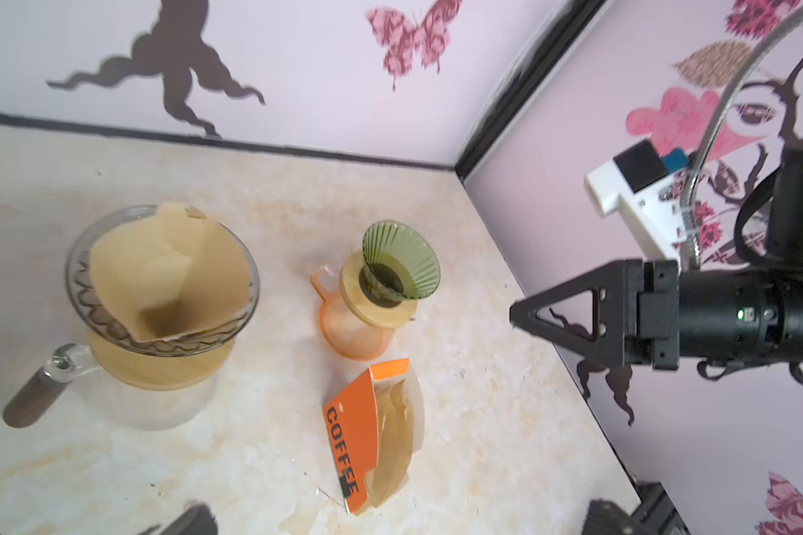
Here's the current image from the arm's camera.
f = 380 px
If you stuck a marker halfway between the empty green dripper at pixel <401, 268> and the brown paper coffee filter at pixel <163, 274>, which side of the marker would the empty green dripper at pixel <401, 268> be on, left or right?
right
Of the empty green dripper at pixel <401, 268> and the brown paper coffee filter at pixel <163, 274>, is the empty green dripper at pixel <401, 268> the one that isn't nearer the camera?
yes
A point one quarter of the way from the empty green dripper at pixel <401, 268> toward the brown paper coffee filter at pixel <163, 274> lies on which side of the empty green dripper at pixel <401, 268>, right or left?
left
Suppose the brown paper coffee filter at pixel <163, 274> were placed in the empty green dripper at pixel <401, 268>'s spot. Would it appear smaller in the camera image than it does now?
yes
